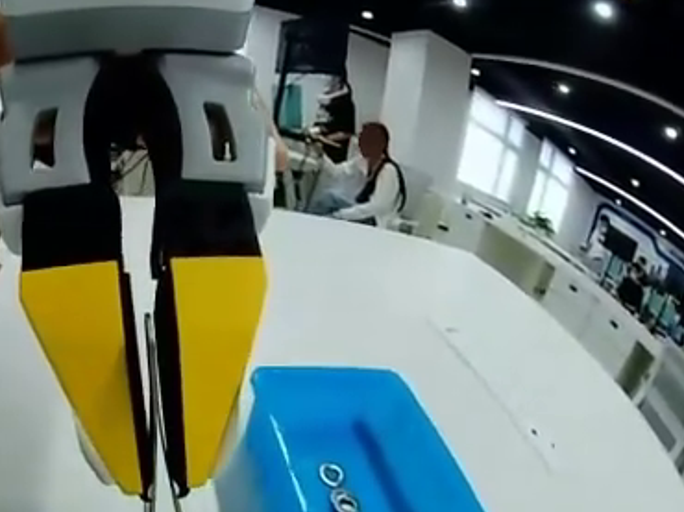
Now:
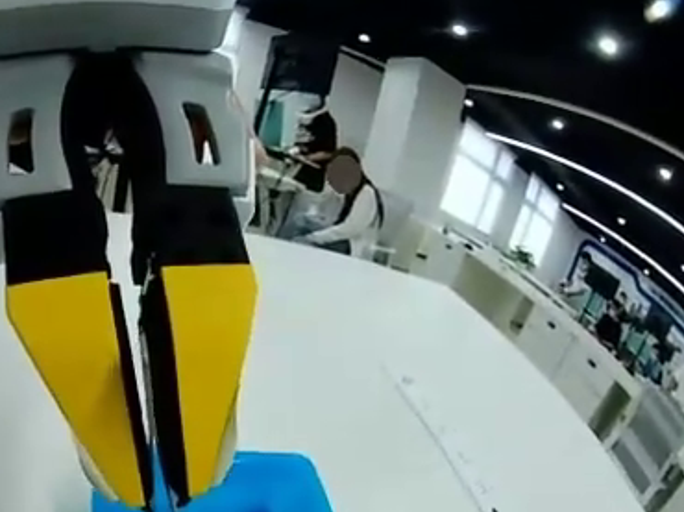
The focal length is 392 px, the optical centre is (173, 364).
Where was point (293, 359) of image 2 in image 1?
[356, 315]
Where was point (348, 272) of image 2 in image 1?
[377, 243]
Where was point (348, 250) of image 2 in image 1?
[375, 224]
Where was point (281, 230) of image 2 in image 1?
[308, 208]
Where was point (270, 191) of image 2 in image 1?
[294, 173]
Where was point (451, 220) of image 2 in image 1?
[469, 191]
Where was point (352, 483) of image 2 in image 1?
hidden
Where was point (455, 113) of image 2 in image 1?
[464, 83]
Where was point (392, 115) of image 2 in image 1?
[403, 89]
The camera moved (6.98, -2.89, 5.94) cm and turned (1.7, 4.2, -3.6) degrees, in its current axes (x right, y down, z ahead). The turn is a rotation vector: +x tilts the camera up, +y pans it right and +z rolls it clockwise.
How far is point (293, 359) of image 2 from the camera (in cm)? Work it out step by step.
Same point in image 1: (356, 315)
Lens distortion: too large to triangulate
Estimated depth ≈ 40.7 cm
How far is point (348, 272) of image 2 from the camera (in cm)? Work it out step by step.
Same point in image 1: (377, 243)
Lens distortion: too large to triangulate
Estimated depth ≈ 73.3 cm
